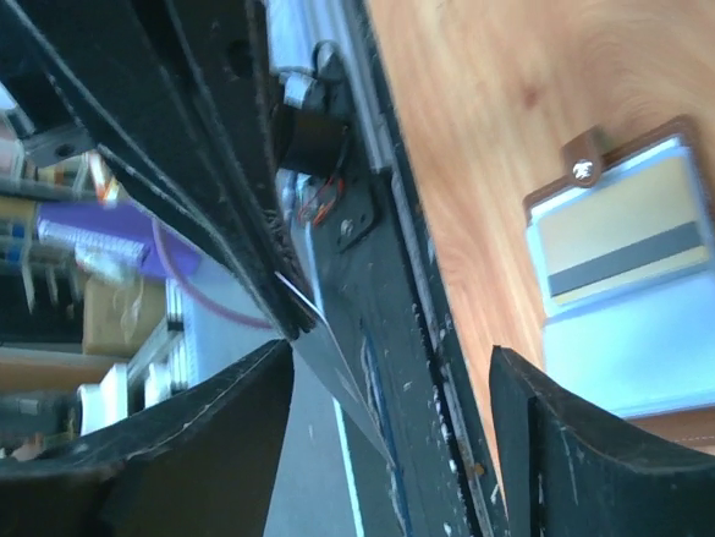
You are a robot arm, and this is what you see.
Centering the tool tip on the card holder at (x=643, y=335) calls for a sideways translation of 11.6 centimetres right.
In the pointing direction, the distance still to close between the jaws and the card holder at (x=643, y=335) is 6.1 centimetres.
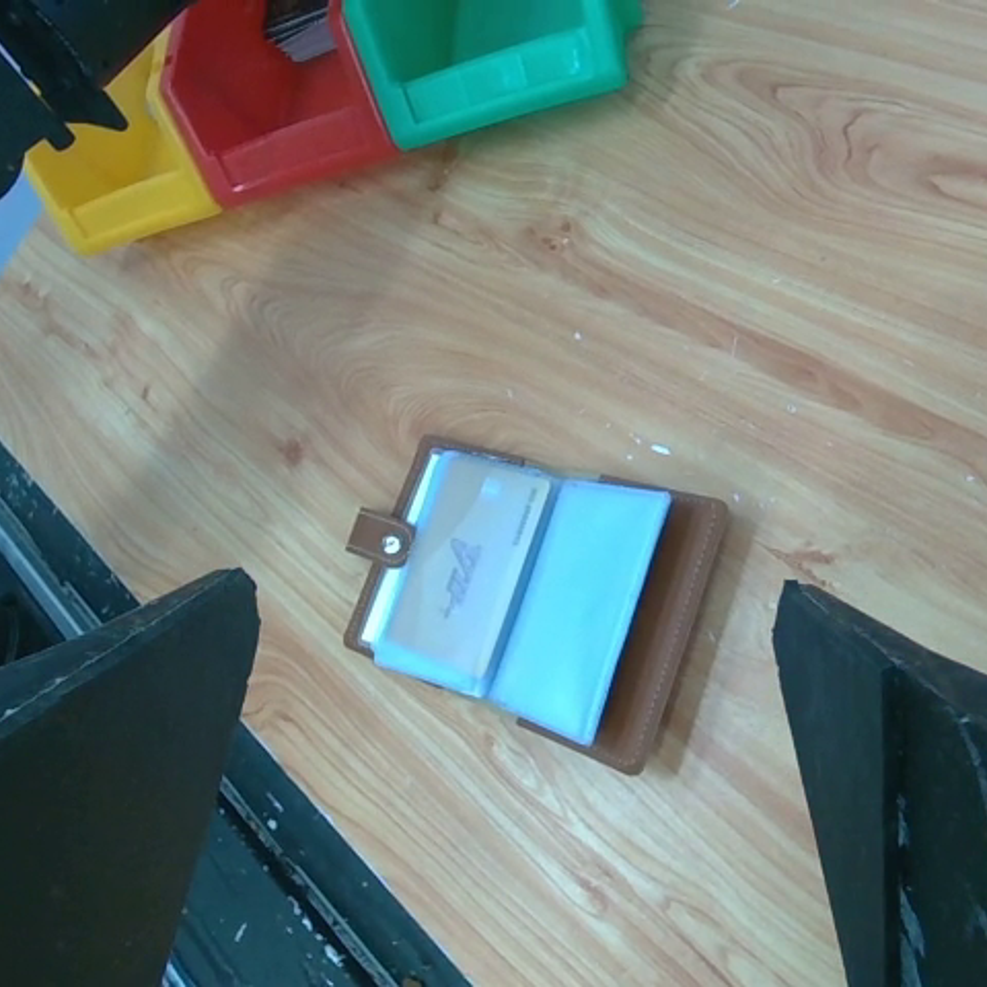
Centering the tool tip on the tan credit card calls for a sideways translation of 2.3 centimetres left.
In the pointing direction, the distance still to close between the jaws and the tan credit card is 14.7 centimetres.
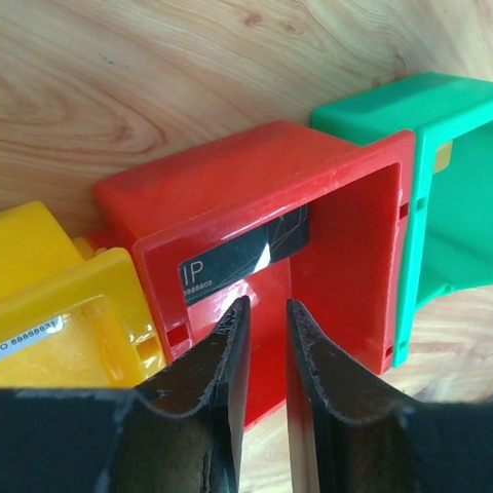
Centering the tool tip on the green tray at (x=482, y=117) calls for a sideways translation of 9.7 centimetres right.
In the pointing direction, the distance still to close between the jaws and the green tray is 9.3 centimetres.
